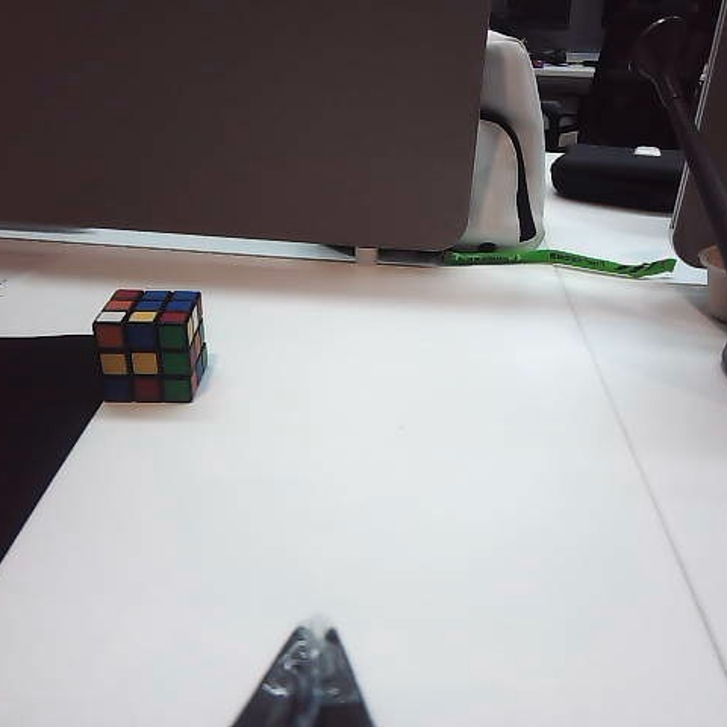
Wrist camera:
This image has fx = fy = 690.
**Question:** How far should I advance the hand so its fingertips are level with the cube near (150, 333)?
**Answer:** Approximately 31.2 centimetres.

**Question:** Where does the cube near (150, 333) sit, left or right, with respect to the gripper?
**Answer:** It's left for the cube near (150, 333).

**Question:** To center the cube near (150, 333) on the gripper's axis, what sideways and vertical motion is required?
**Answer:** Move the gripper 14.1 centimetres left and 12.9 centimetres down.

